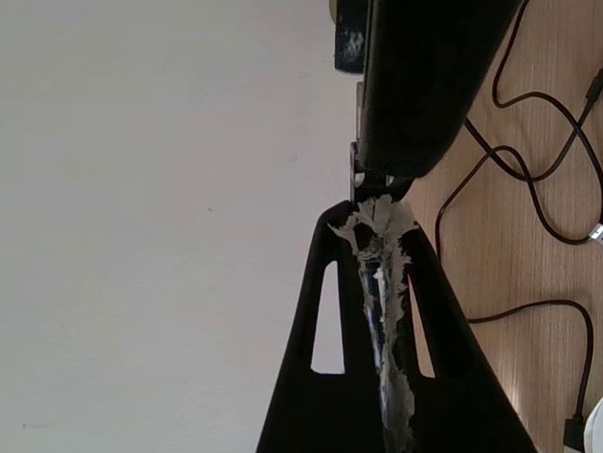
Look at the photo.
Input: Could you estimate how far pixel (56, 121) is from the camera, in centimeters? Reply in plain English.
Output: Relative to the camera, pixel (56, 121) sits at a depth of 41.3 cm.
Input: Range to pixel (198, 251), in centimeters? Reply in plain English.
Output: Pixel (198, 251) appears at a camera distance of 44.4 cm.
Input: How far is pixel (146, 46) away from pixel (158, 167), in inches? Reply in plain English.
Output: Between pixel (146, 46) and pixel (158, 167), the distance is 4.3 in.
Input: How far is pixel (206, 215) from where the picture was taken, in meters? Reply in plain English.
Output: The depth of pixel (206, 215) is 0.453 m.
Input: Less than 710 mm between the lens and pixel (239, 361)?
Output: Yep.
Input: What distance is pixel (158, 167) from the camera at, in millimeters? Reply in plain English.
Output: Relative to the camera, pixel (158, 167) sits at a depth of 442 mm.
